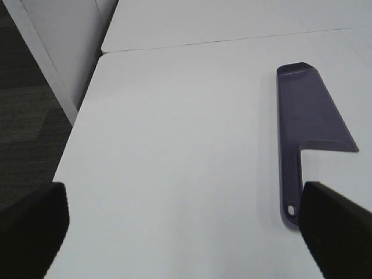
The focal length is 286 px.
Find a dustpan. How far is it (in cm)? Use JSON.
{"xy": [312, 116], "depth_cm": 49.1}
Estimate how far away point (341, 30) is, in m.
0.65
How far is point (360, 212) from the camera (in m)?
0.09
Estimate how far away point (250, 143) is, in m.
0.47
